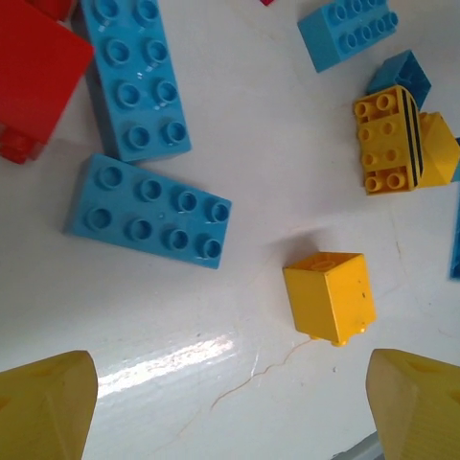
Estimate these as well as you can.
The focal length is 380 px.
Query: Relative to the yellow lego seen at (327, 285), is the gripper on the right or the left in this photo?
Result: left
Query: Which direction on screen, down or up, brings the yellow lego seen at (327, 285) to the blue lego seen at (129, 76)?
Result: up
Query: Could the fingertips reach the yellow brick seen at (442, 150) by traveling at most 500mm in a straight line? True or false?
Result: True.
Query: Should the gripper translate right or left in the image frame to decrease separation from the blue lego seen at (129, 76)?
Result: left
